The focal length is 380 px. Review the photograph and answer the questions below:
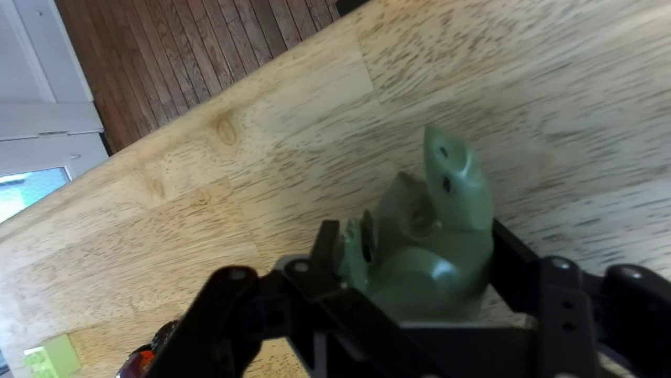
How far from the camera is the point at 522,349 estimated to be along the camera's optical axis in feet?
0.288

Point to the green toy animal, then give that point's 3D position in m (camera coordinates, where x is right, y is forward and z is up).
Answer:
(461, 246), at (0.042, 0.133, -0.019)

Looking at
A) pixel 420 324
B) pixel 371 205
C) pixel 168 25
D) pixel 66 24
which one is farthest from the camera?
pixel 66 24

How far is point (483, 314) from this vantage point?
0.176 meters

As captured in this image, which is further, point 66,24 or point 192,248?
point 66,24

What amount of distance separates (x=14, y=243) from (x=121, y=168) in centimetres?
16.5

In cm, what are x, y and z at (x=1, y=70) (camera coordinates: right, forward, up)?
(-126.6, 144.9, 45.7)

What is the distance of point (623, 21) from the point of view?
13.4 cm

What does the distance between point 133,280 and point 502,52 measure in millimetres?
272

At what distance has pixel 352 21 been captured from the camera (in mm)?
174

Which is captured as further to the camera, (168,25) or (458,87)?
(168,25)

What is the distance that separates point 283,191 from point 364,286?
3.44 inches

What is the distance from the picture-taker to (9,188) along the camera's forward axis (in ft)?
4.797

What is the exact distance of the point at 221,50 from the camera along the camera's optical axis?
4.434ft

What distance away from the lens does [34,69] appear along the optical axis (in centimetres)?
153.6

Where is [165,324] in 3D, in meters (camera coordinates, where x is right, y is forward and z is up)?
(-0.112, 0.250, -0.086)

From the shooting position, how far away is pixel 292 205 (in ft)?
0.678

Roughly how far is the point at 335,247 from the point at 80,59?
1976 millimetres
